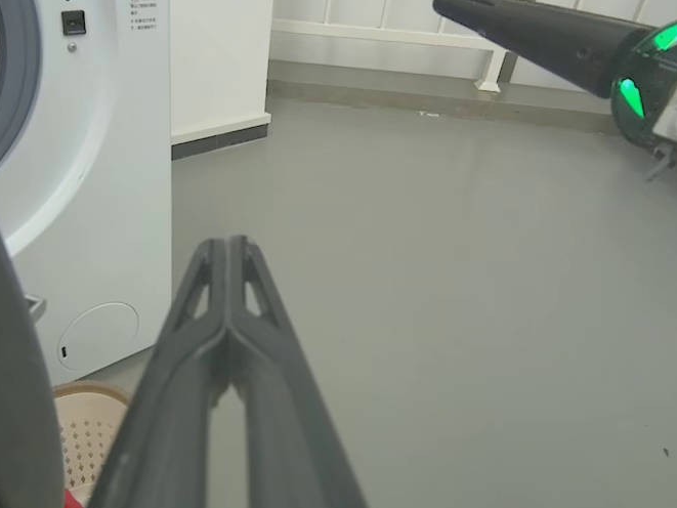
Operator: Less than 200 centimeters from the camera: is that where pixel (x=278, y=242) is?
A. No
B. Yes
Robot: B.
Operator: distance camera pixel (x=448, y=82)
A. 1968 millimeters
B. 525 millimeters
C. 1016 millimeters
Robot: A.
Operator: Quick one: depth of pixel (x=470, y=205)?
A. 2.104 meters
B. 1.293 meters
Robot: B.
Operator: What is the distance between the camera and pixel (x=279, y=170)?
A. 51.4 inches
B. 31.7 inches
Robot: A.
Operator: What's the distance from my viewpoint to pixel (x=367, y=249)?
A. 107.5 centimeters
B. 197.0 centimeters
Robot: A.
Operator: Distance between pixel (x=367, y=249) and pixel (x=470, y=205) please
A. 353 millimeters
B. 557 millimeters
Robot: A.
